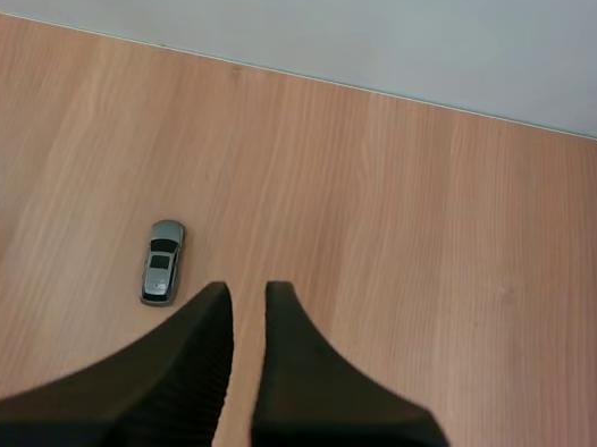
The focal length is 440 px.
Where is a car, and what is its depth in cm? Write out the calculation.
Location: (168, 232)
Endpoints: (156, 304), (168, 220)
Apparent size = √((168 - 156)² + (304 - 220)²) = 85 px
True size ≈ 6.6 cm
Distance = focal length · true size / apparent size = 440 · 6.6 / 85 = 34.2 cm
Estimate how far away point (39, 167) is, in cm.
37.8
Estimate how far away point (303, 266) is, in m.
0.366
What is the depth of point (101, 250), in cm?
35.8
